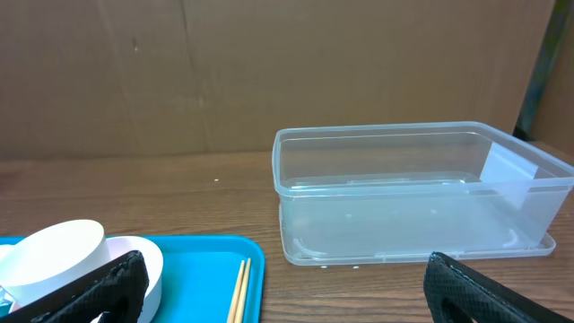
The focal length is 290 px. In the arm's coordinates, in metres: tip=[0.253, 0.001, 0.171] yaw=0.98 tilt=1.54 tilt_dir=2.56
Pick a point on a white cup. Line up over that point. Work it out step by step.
White cup: pixel (63, 251)
Going straight down, the gripper lands: below the image
Error right in the image ≈ -0.193 m
Error up in the image ≈ 0.112 m
Image right, in the arm's axes = (cos(yaw), sin(yaw)) = (cos(0.98), sin(0.98)) = (0.557, 0.830)
Image up, in the arm's axes = (-sin(yaw), cos(yaw)) = (-0.830, 0.557)
Move = error right · image right + error up · image up = -0.193 · (0.557, 0.830) + 0.112 · (-0.830, 0.557) = (-0.200, -0.098) m
Goal = tip + move = (0.253, 0.001) + (-0.200, -0.098) = (0.053, -0.097) m
Length of the move = √((-0.200)² + (-0.098)²) = 0.223 m
Already lined up (within 0.02 m)? 0.223 ≥ 0.02, so no
